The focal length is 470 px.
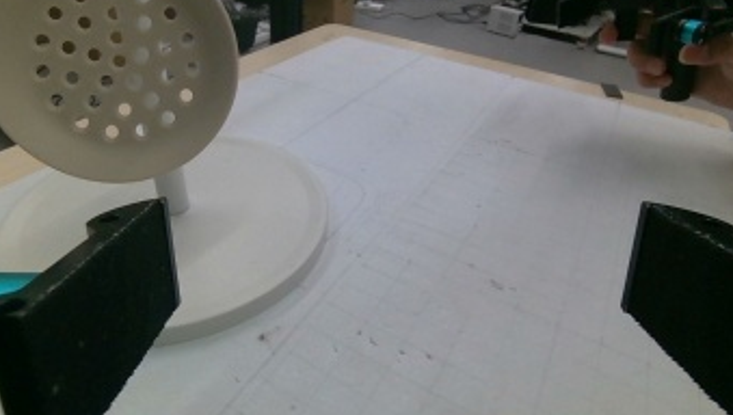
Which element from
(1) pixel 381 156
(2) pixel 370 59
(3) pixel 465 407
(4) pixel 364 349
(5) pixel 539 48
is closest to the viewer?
(3) pixel 465 407

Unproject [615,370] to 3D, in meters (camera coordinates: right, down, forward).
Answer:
(0.132, 0.087, 0.255)

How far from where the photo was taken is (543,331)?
0.272 meters

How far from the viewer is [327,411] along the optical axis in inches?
8.76

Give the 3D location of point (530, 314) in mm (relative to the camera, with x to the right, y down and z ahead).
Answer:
(97, 63, 282)

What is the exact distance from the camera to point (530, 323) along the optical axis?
277mm

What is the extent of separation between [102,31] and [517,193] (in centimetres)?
31.1

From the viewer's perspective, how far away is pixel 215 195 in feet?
1.087

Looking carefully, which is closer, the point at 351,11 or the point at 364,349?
the point at 364,349

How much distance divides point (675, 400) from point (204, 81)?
300mm

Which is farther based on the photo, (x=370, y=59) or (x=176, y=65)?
(x=370, y=59)

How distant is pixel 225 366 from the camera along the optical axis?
23.6 centimetres

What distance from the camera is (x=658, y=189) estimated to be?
41.1 centimetres

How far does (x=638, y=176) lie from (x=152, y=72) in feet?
1.331

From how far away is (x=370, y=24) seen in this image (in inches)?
117.42

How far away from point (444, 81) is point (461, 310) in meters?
0.366

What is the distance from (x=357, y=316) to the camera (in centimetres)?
26.9

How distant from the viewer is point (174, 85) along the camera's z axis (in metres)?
0.257

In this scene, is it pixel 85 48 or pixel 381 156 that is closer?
pixel 85 48

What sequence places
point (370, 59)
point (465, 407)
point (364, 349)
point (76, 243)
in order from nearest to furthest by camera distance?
point (465, 407)
point (364, 349)
point (76, 243)
point (370, 59)

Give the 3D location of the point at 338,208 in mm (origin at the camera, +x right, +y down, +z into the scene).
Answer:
(-21, 1, 350)

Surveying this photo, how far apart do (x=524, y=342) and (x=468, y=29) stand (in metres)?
3.123

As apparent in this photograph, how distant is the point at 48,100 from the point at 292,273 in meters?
0.160
